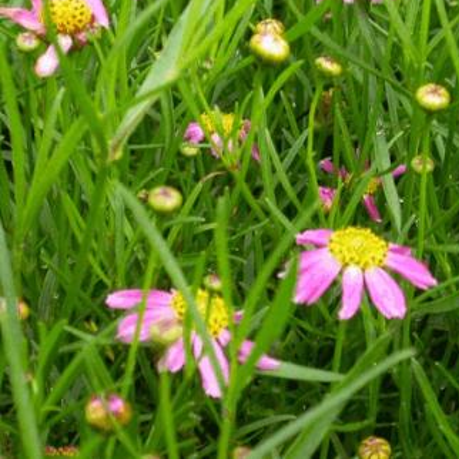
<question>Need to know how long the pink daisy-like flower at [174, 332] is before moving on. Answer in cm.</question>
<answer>~2.5 centimeters.</answer>
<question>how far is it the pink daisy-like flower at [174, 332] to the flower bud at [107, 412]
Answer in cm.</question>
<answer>~1.5 centimeters.</answer>
